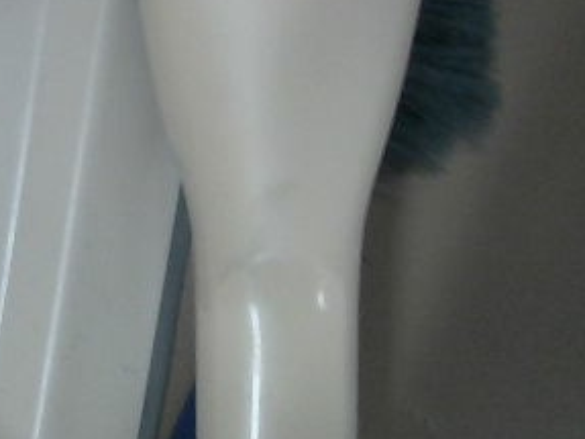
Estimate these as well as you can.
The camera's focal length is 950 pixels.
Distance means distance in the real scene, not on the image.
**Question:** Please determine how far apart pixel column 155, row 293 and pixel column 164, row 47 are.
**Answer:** 6.6 cm

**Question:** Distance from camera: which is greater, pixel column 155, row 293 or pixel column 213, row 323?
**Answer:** Pixel column 155, row 293

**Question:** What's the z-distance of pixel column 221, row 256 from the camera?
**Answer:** 12.7 cm

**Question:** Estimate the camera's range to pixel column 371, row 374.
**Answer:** 18.0 cm

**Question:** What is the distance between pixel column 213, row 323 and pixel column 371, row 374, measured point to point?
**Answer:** 6.0 cm

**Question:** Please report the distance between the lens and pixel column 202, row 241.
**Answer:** 12.8 cm

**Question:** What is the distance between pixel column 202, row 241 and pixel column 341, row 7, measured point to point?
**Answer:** 3.5 cm

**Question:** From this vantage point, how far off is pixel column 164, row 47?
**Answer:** 12.7 cm

